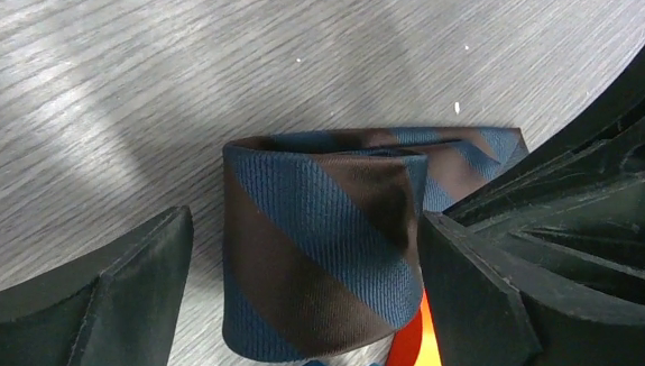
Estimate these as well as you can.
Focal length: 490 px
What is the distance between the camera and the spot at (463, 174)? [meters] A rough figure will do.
0.23

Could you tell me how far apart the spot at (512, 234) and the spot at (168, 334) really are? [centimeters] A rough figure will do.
11

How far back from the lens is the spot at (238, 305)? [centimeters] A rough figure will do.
14

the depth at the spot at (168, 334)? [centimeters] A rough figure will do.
13

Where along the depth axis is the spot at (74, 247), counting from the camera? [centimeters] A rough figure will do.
14

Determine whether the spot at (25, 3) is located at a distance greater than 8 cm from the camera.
yes

